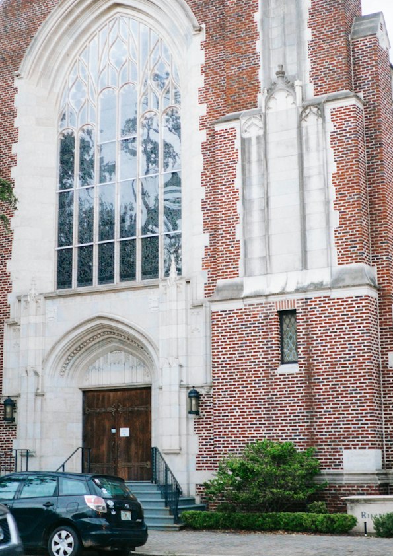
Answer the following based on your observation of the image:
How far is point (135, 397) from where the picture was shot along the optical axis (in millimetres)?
22183

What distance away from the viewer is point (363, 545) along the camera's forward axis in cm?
1493

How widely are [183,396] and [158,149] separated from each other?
6142 mm

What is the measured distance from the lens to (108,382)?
74.0ft

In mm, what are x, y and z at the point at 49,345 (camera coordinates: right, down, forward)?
(-3620, 1645, 22753)

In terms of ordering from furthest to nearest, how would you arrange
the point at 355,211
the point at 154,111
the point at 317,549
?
the point at 154,111 → the point at 355,211 → the point at 317,549

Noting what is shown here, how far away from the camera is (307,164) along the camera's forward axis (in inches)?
774

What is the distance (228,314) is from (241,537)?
16.6 ft

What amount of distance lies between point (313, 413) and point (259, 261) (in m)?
3.42

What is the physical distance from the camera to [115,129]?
23.4 m

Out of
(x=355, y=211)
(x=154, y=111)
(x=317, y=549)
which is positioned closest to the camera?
(x=317, y=549)

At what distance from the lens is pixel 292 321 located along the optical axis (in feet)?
63.8

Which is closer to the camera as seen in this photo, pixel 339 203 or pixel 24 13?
pixel 339 203

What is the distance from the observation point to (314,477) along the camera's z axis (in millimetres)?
18297

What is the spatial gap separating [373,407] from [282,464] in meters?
2.11

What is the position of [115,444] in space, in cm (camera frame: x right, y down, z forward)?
(-194, 396, 2221)

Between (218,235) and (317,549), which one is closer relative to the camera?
(317,549)

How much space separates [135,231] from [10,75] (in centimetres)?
586

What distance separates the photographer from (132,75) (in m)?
23.5

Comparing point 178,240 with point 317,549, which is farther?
point 178,240

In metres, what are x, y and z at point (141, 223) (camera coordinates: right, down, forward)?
(-1.35, -1.33, 22.48)

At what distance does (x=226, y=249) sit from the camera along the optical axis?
2031cm

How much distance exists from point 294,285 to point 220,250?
2.03m
